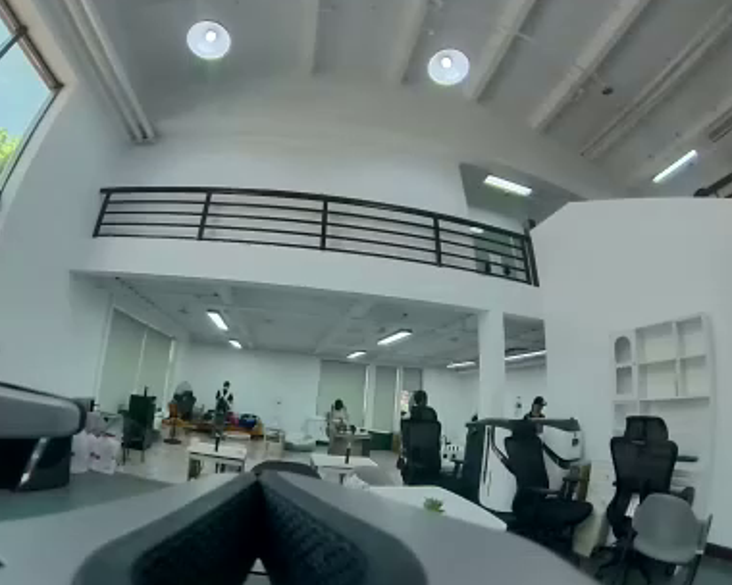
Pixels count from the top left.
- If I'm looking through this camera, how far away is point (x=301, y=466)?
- 1.50 m
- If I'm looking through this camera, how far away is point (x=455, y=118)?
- 5.01 m
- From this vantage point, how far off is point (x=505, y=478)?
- 2.45 m
